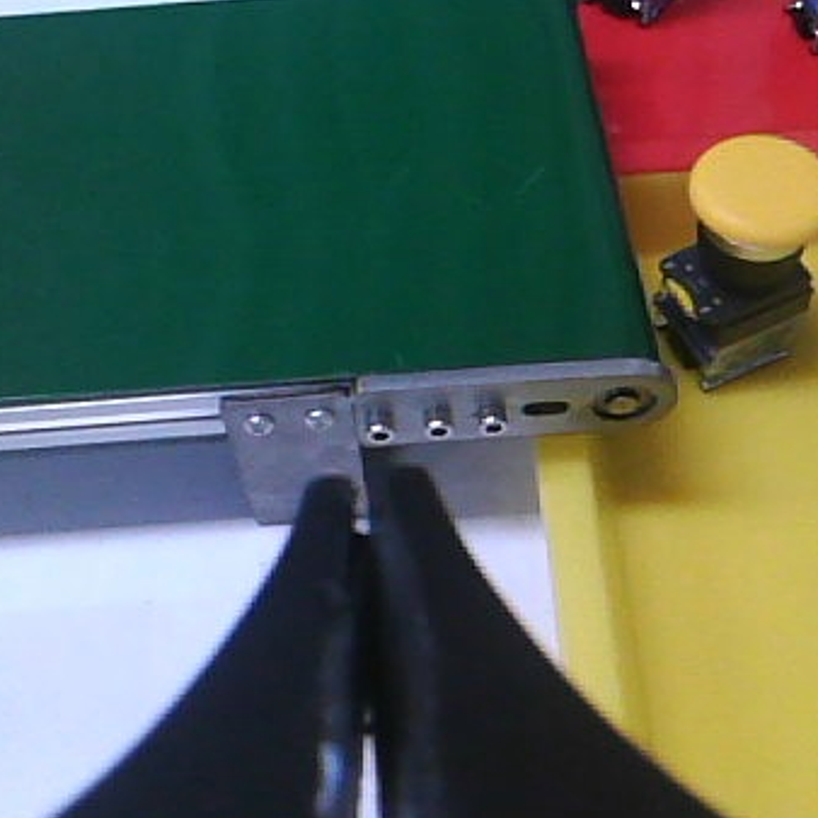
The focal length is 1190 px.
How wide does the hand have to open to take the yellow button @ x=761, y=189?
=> 4 cm
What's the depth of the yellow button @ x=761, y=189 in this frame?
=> 31 cm
